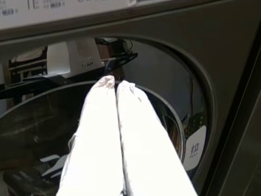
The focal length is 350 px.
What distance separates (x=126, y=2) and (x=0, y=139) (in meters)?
0.23

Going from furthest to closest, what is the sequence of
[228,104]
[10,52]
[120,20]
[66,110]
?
[228,104] → [66,110] → [120,20] → [10,52]

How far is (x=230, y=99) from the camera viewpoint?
2.088 feet

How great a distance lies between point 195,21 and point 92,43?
0.14 meters

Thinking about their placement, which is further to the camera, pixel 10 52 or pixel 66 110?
pixel 66 110

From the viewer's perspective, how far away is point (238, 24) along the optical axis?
521 millimetres

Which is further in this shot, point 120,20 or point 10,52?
point 120,20

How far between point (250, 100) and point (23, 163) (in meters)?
0.44

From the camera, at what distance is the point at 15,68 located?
0.37 meters

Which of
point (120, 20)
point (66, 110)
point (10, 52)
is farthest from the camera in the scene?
point (66, 110)

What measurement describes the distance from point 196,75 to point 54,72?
0.23m

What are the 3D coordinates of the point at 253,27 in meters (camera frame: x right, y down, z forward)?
(0.176, -0.102, 0.548)

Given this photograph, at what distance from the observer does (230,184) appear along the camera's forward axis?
821 mm

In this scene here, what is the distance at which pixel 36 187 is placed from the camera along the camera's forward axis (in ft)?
1.68

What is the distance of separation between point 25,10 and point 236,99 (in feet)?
1.62

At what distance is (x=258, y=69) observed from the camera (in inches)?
26.00

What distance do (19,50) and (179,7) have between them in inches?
7.91

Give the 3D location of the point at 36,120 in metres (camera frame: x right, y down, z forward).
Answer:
(-0.123, 0.029, 0.440)

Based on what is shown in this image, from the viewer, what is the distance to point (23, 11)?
331 millimetres

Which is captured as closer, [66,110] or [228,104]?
[66,110]

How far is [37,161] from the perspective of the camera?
19.10 inches

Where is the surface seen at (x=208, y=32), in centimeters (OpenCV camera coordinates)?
(10.1, -8.7, 49.5)

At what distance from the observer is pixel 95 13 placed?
0.38 meters
